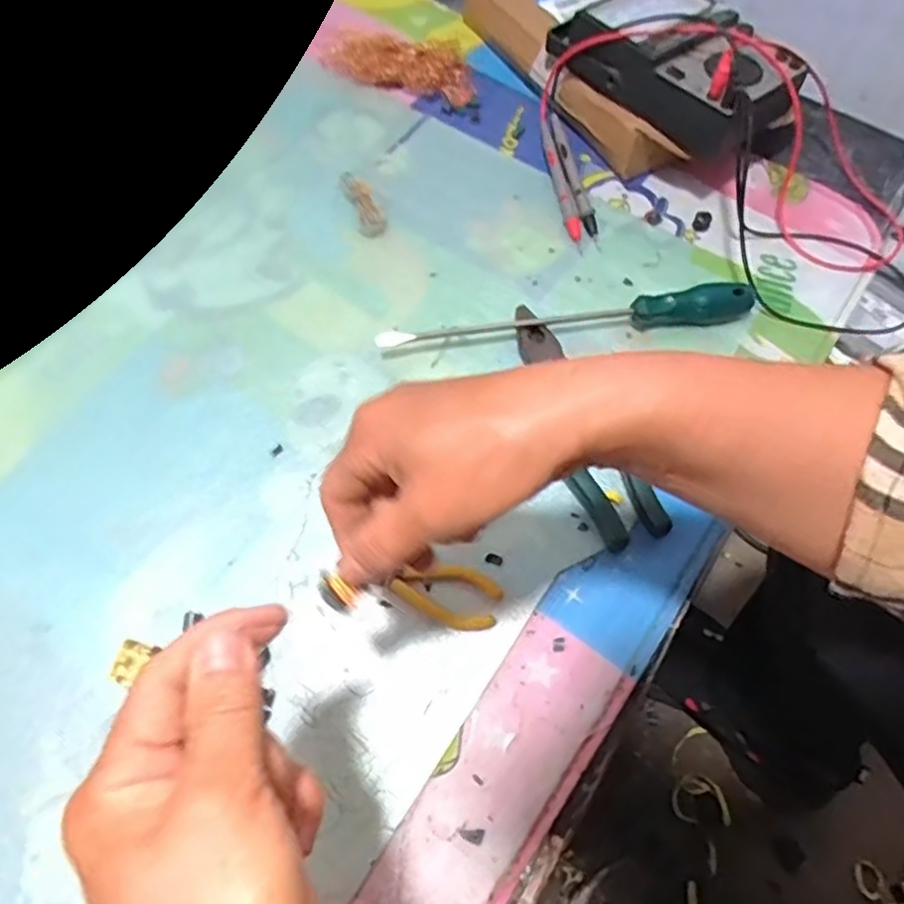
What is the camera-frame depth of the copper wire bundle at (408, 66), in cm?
66.2
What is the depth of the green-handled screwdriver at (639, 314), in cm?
53.7
